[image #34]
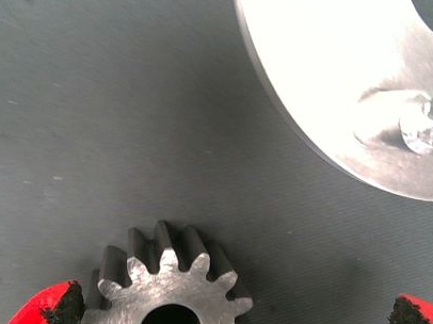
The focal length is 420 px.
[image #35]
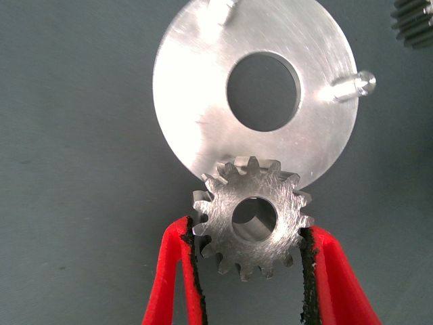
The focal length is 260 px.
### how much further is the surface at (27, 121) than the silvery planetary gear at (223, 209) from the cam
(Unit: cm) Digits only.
6.2

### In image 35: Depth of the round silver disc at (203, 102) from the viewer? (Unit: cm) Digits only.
15.7

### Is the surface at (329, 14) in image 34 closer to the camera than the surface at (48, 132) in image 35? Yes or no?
Yes.

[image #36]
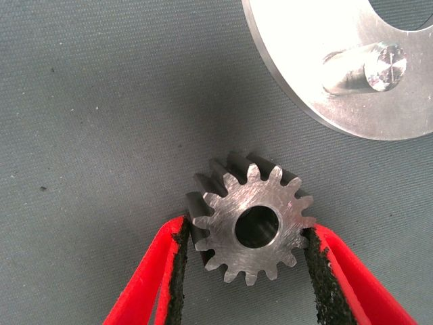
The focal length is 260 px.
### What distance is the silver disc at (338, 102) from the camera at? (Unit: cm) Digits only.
9.9

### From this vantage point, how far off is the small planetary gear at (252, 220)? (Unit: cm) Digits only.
9.3

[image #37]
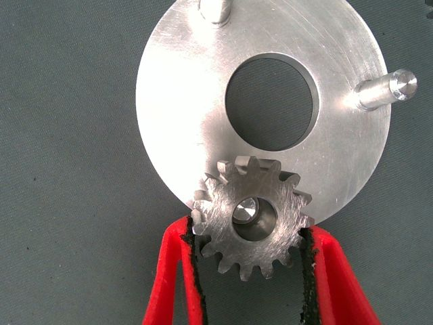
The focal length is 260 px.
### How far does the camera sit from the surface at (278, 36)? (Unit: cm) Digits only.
13.4

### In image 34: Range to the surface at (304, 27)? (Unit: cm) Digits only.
10.9

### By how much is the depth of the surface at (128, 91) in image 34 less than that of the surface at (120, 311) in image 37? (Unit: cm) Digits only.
2.2

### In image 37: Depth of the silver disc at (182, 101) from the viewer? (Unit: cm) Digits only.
12.7

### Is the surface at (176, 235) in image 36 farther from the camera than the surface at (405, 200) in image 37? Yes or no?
No.

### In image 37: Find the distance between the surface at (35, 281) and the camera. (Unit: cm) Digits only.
12.3

